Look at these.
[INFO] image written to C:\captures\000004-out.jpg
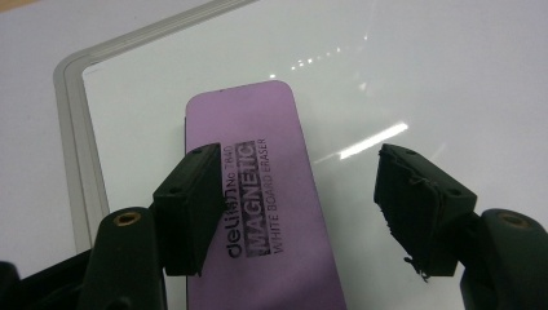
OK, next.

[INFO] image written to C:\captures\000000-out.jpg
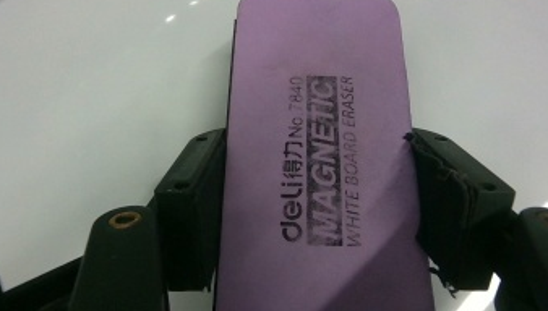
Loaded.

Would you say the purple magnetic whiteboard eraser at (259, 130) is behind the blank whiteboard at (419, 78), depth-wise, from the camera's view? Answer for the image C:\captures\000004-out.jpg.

No.

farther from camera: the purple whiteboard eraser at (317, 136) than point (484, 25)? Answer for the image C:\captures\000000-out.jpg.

No.

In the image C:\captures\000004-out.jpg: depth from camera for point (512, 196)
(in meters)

About 0.127 metres.

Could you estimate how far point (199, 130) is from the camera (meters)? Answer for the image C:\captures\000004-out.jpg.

About 0.096 metres.

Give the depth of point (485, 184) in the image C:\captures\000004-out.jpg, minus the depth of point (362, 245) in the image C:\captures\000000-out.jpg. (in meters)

0.051 metres.

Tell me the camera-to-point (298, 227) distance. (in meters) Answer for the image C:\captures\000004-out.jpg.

About 0.077 metres.

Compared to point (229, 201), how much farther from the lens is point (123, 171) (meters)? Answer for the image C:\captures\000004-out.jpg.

About 0.068 metres.

